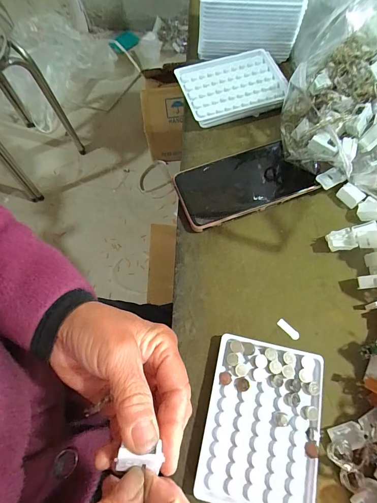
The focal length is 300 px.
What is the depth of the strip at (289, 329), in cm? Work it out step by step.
Endpoints: (278, 320), (298, 339)
Actual size ≈ 2.7 cm
Size in pixels = √((298 − 278)² + (339 − 320)²) = 28 px
Distance = focal length × actual size / size in pixels = 300 × 2.7 / 28 = 28.9 cm
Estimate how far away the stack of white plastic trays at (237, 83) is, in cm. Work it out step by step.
Endpoints: (185, 100), (284, 75)
Actual size ≈ 13.1 cm
Size in pixels = √((284 − 185)² + (100 − 75)²) = 102 px
Distance = focal length × actual size / size in pixels = 300 × 13.1 / 102 = 38.5 cm
